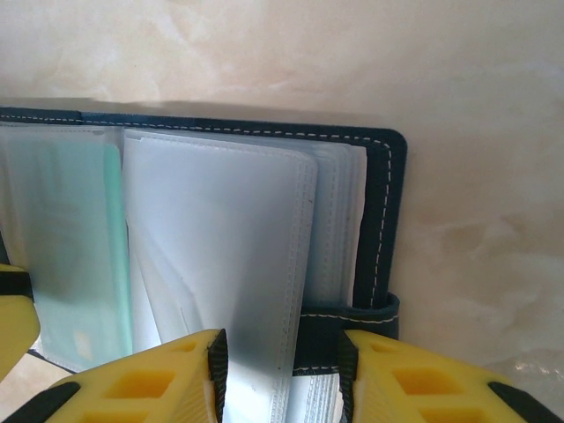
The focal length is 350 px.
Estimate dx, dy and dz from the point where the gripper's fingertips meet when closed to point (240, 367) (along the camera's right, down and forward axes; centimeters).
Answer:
(-1.3, 0.8, 0.6)

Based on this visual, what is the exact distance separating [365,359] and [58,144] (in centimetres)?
11.3

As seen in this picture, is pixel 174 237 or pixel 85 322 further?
pixel 85 322

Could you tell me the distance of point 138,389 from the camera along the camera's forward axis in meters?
0.072

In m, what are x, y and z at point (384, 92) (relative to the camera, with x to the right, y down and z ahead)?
(0.025, -0.030, 0.084)

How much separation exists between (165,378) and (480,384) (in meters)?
0.060

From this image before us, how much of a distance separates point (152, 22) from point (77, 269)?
0.086 m

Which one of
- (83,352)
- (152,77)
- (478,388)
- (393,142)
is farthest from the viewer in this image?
(83,352)

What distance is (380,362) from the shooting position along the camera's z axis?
71mm

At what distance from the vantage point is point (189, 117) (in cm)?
10.4

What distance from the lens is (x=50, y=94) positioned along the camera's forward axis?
0.403 ft

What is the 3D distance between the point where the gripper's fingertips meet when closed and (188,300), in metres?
0.031

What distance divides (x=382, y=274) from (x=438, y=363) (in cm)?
2.5

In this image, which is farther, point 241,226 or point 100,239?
point 100,239

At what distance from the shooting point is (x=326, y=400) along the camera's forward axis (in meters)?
0.098

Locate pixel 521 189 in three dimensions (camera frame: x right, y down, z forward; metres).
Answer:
(0.054, -0.006, 0.077)

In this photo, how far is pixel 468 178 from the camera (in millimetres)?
81

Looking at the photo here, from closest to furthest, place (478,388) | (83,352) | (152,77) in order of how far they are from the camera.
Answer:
(478,388), (152,77), (83,352)

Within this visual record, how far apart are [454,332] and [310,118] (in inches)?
2.62

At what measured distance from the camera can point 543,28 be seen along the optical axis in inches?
2.79

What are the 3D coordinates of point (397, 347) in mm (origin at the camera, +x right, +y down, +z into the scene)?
(26, 30, 78)

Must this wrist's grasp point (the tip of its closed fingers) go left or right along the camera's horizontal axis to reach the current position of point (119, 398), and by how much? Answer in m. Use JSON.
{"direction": "left", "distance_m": 0.029}

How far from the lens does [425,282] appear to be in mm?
88

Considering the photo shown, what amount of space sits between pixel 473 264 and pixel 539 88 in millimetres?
41

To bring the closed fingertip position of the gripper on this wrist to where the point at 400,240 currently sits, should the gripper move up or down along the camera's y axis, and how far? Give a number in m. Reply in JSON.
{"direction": "up", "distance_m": 0.029}

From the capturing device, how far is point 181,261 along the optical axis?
0.329ft

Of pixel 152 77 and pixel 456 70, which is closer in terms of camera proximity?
pixel 456 70
